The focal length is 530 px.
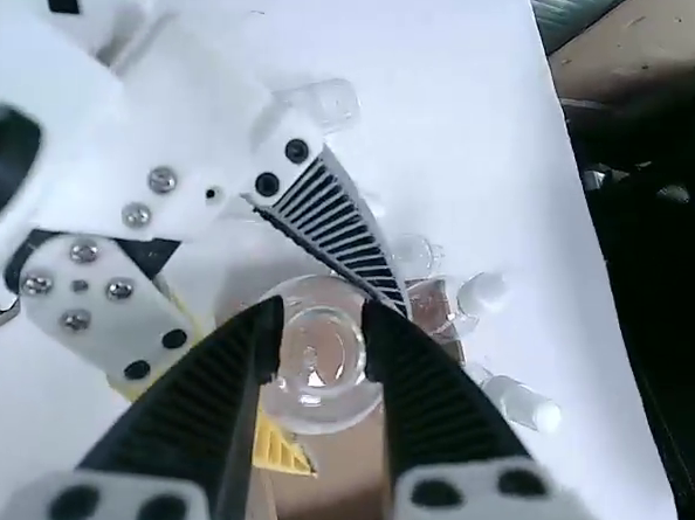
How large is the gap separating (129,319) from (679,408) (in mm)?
579

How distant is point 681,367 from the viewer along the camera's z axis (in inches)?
21.33

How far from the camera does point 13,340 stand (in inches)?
11.60

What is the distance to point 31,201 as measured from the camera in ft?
0.33

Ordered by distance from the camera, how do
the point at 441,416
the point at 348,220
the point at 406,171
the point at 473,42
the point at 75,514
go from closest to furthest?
the point at 75,514 → the point at 441,416 → the point at 348,220 → the point at 406,171 → the point at 473,42

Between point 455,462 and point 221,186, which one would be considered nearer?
point 455,462

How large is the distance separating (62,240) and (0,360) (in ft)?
0.74

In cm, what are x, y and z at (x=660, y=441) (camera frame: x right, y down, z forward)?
(31.0, 18.0, 54.1)

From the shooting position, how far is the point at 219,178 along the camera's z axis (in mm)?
124

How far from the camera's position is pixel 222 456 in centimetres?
8.5

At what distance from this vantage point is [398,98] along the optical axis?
0.49 m

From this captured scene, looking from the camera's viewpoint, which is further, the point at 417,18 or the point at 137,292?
the point at 417,18

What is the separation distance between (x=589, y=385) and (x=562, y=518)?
1.556 ft

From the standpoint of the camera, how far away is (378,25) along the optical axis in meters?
0.51

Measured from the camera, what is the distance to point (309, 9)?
1.553ft

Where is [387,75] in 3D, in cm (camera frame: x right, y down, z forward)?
(3.8, -17.4, 49.7)

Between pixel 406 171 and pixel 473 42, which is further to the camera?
pixel 473 42

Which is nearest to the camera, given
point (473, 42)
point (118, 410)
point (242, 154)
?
point (242, 154)

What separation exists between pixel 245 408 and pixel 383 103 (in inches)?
16.63

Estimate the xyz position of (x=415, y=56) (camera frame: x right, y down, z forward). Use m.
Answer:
(0.068, -0.201, 0.524)

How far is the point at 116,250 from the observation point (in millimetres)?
120

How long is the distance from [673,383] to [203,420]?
58.4 cm

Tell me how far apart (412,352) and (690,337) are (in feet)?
1.74
